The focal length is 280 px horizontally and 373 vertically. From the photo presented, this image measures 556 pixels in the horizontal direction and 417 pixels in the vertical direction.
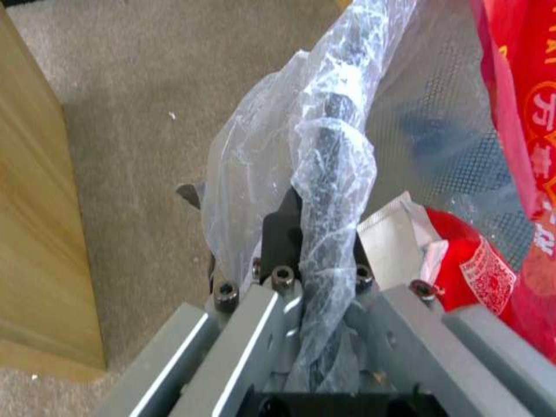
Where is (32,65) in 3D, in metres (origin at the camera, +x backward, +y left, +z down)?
(-0.417, 0.366, -0.162)

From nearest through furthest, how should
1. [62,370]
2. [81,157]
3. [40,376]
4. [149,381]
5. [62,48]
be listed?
1. [149,381]
2. [62,370]
3. [40,376]
4. [81,157]
5. [62,48]

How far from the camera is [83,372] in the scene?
0.324m

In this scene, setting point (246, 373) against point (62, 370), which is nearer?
point (246, 373)

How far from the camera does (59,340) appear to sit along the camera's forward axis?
279mm

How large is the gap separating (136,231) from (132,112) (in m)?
0.179

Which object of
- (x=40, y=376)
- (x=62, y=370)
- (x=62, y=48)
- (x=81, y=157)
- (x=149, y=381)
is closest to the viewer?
(x=149, y=381)

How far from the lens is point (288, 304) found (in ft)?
0.325

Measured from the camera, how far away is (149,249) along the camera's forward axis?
1.386ft

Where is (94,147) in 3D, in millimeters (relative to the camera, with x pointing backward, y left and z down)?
(-473, 310, -80)

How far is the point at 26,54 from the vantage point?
40.7 centimetres

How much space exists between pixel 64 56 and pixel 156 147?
24.6cm

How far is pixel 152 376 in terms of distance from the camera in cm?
6.9

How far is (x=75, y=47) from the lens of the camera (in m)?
0.543

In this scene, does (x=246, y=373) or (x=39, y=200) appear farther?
(x=39, y=200)

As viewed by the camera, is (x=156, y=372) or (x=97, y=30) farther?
(x=97, y=30)

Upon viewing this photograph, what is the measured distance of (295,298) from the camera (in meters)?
0.101

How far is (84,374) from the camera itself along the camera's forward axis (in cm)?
32.9

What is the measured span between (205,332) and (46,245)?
32.0 centimetres

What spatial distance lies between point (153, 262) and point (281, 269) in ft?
1.189

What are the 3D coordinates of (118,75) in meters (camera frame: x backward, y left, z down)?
(-0.531, 0.303, -0.191)

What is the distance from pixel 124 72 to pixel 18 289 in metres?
0.392

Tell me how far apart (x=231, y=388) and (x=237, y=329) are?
1.5 cm
